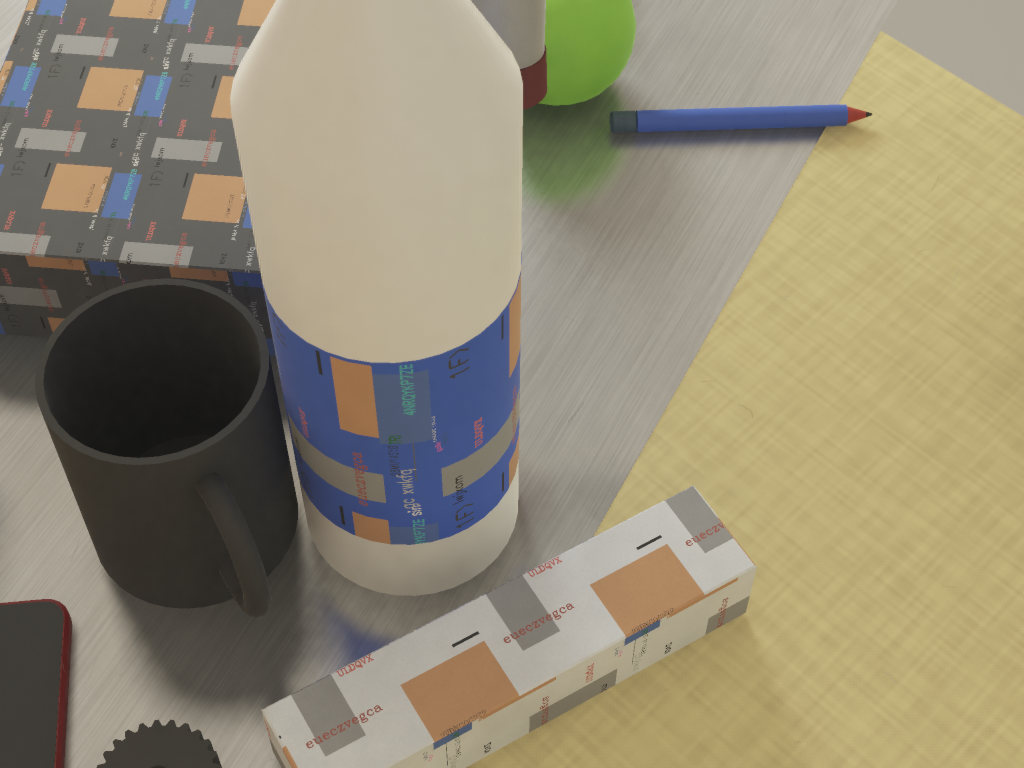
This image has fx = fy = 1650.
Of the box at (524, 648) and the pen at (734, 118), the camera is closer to the box.
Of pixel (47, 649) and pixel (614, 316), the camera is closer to pixel (47, 649).
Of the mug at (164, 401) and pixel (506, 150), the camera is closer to pixel (506, 150).
